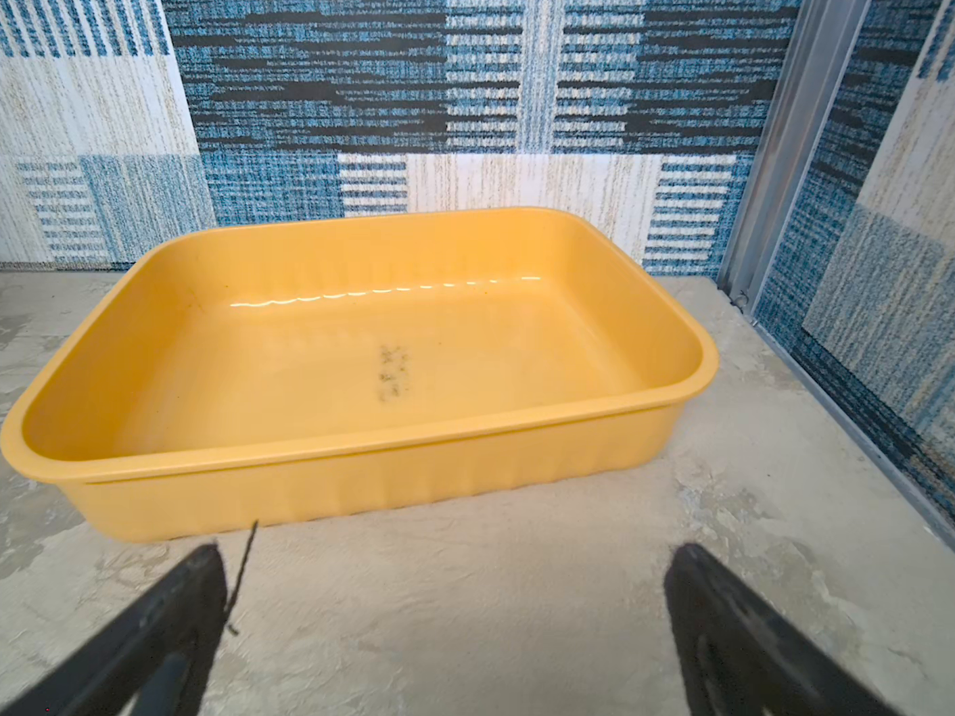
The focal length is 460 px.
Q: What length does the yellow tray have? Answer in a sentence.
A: Along its longest axis, the yellow tray measures 13.9 in.
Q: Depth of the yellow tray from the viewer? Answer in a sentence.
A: In camera coordinates, the yellow tray has a depth of 13.6 in.
